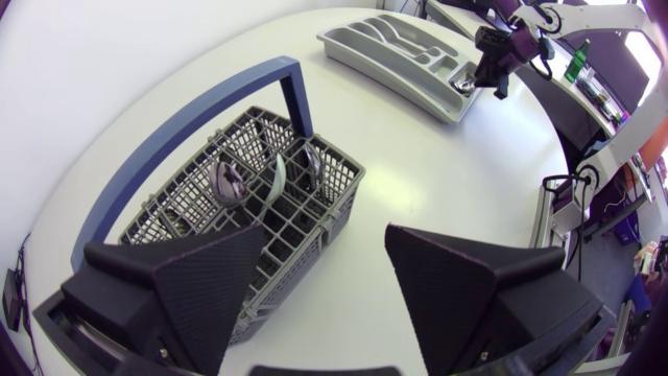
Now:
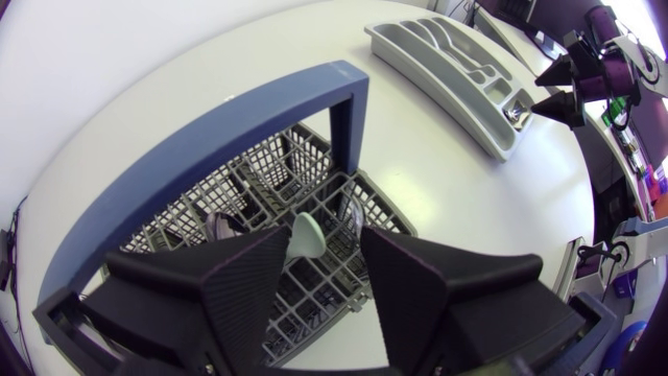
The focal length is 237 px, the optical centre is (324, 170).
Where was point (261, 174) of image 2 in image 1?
[244, 148]
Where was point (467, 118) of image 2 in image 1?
[414, 94]
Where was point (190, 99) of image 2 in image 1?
hidden
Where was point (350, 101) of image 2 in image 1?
[290, 80]
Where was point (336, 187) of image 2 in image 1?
[299, 147]
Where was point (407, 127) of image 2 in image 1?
[363, 112]
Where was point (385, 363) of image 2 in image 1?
[380, 313]
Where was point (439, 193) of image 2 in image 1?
[399, 159]
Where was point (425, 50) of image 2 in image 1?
[372, 45]
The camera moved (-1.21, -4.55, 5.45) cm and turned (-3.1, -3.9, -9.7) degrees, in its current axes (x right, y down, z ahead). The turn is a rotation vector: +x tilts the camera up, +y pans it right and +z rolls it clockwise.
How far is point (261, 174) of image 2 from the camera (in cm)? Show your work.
Same point in image 1: (244, 148)
Lens distortion: small
With the camera's turn undone = (244, 148) rotated by (3.1, 3.9, 9.7) degrees = (267, 124)
Parallax in y = 124 - 174 = -50 px
Pixels from centre = 124 - 170 = -46 px
Depth = (focal length * move down - pixels from centre * move ahead) / parallax = (237 * (-4.55) - (-46) * 5.45) / (-50) = (-1078.35 - (-250.7)) / (-50) = -827.65 / (-50) = 16.6 cm
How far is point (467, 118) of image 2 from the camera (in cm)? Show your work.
Same point in image 1: (414, 94)
Lens distortion: too large to triangulate
Estimated depth: about 32.0 cm
